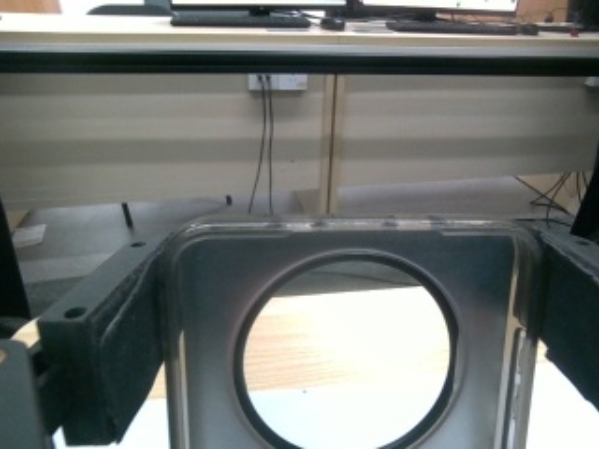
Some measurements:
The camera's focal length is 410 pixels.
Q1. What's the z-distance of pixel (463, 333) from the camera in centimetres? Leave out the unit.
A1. 8.6

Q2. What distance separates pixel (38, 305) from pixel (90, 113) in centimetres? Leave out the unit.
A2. 67.9

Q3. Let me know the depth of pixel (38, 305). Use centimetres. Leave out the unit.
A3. 136.1

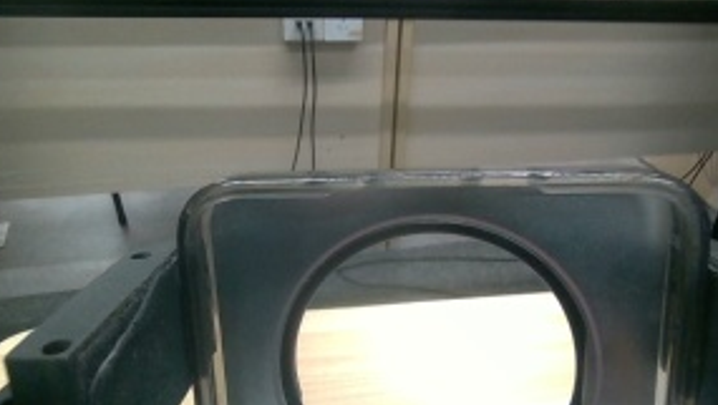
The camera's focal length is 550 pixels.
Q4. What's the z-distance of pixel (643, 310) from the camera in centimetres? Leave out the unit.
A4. 8.4

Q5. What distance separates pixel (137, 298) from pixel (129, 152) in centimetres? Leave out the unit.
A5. 129.1

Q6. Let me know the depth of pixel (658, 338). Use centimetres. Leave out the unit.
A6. 8.4

